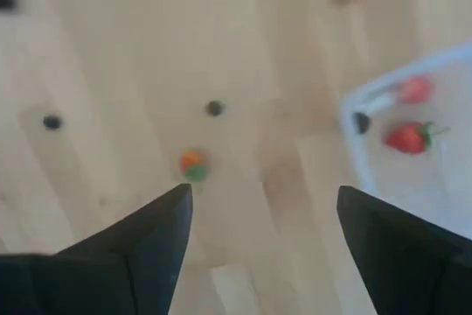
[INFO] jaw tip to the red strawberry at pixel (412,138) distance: 24.6 cm
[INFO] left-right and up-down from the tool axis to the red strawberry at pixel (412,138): Right 16.5 cm, down 2.7 cm
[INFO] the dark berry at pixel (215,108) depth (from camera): 29.5 cm
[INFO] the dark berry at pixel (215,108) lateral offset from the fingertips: Left 3.7 cm
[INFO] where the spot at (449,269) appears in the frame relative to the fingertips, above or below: Below
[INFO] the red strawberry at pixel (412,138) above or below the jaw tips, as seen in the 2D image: Above
